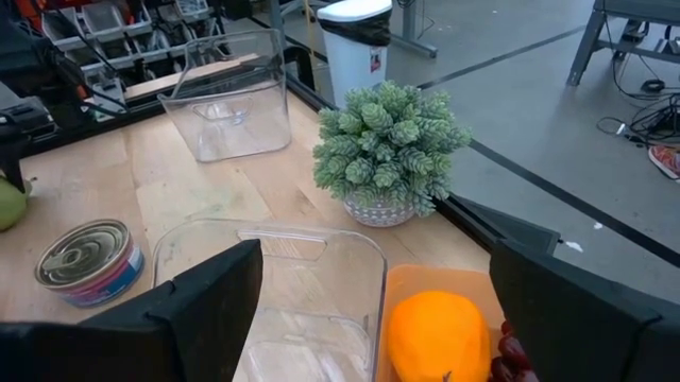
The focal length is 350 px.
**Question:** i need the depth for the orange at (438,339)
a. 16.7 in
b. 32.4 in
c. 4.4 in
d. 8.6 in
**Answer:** d

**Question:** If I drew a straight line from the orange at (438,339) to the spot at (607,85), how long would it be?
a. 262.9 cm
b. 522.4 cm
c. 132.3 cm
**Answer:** a

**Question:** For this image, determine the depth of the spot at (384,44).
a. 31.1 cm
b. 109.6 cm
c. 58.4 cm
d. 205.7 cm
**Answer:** d

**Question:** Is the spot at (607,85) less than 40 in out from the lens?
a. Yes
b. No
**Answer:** b

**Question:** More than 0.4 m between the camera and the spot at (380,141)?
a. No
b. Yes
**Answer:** a

